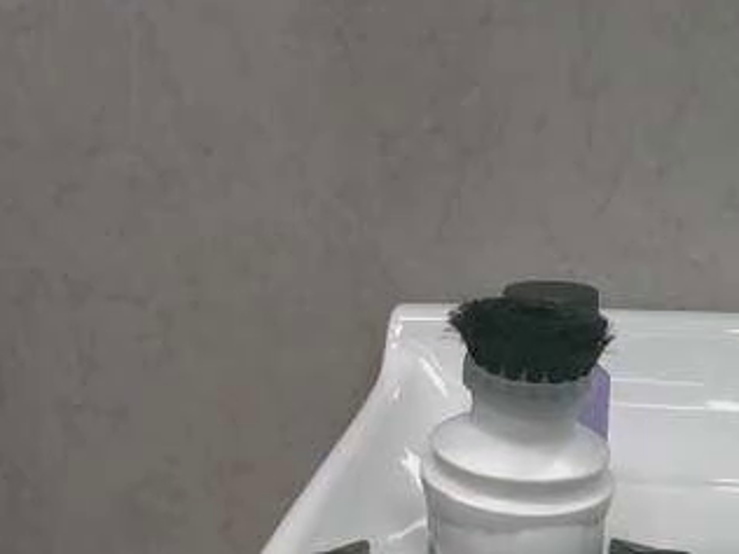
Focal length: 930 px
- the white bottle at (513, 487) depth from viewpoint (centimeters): 17
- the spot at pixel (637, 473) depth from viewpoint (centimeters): 44
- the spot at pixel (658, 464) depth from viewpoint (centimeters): 44
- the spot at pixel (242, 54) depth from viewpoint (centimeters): 53
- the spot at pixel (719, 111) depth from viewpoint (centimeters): 48
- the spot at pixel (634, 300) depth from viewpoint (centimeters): 51
